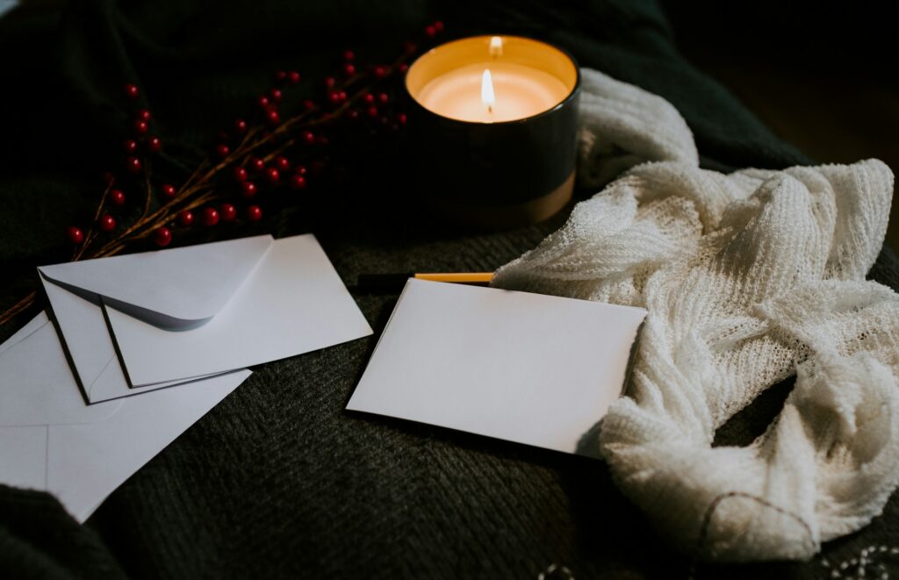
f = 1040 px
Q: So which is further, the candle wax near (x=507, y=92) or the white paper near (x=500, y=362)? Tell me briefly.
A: I think the candle wax.
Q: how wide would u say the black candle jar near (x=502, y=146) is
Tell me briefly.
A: Probably around 9.7 cm.
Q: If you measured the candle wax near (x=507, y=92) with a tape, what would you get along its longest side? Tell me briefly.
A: I'd guess 9.2 cm.
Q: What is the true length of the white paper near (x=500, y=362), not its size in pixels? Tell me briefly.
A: Maybe 13.3 cm.
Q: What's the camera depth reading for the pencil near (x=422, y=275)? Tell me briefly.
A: I'd say 58.2 cm.
